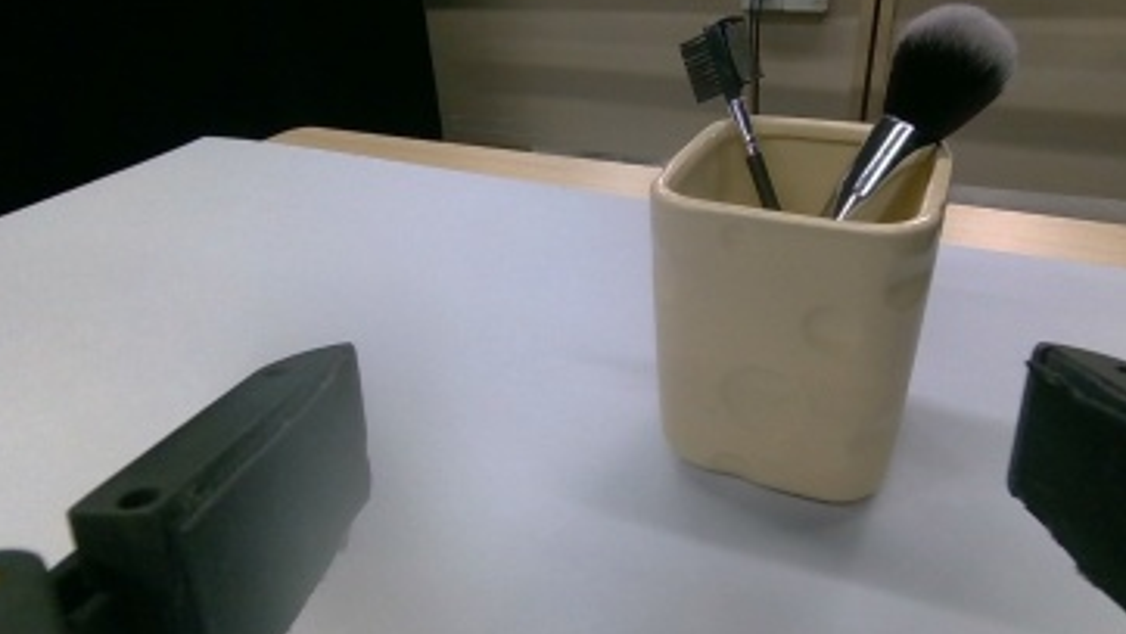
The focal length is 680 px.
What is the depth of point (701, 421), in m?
0.23
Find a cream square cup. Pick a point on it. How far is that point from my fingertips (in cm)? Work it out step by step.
Where the fingertips would meet: at (680, 361), depth ≈ 11.2 cm
Cream square cup: at (797, 315), depth ≈ 18.9 cm
Forward = object depth - fingertip depth = 18.9 - 11.2 = 7.7 cm
Right of the fingertips ≈ 3.9 cm
Down from the fingertips ≈ -0.8 cm
Total distance = sqrt(forward^2 + right^2 + down^2) = sqrt(7.7^2 + 3.9^2 + (-0.8)^2) = 8.7 cm
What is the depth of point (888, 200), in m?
0.21
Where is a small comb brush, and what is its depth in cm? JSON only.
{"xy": [729, 85], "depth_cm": 23.8}
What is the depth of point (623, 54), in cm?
155.2
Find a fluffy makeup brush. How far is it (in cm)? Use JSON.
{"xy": [928, 97], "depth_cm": 20.1}
